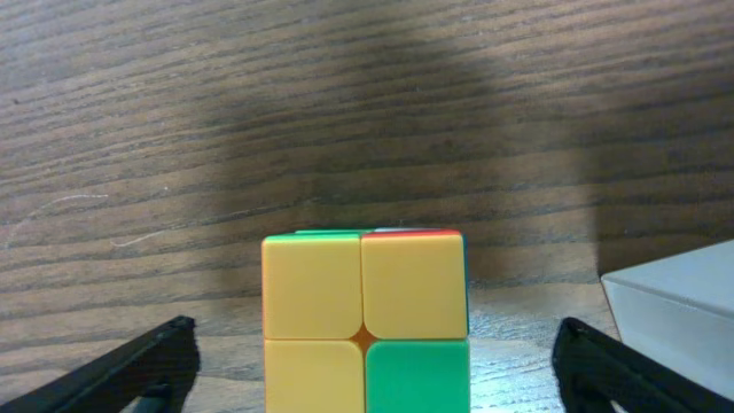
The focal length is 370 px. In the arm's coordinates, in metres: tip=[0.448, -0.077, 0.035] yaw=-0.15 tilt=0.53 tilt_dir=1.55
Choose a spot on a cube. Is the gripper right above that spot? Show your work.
Cube: pixel (366, 327)
Spot straight below the gripper: (365, 339)
Gap right in the picture ≈ 0.001 m
Gap up in the picture ≈ 0.005 m
Picture right, in the arm's axes = (cos(yaw), sin(yaw)) = (cos(-0.15), sin(-0.15)) = (0.989, -0.149)
Picture up, in the arm's axes = (-sin(yaw), cos(yaw)) = (0.149, 0.989)
Move = gap right * picture right + gap up * picture up = 0.001 * (0.989, -0.149) + 0.005 * (0.149, 0.989) = (0.002, 0.005) m
Goal = tip + move = (0.448, -0.077) + (0.002, 0.005) = (0.450, -0.072) m
Distance to move = sqrt(0.002^2 + 0.005^2) = 0.005 m
Lined up (within 0.02 m)? 0.005 < 0.02, so yes
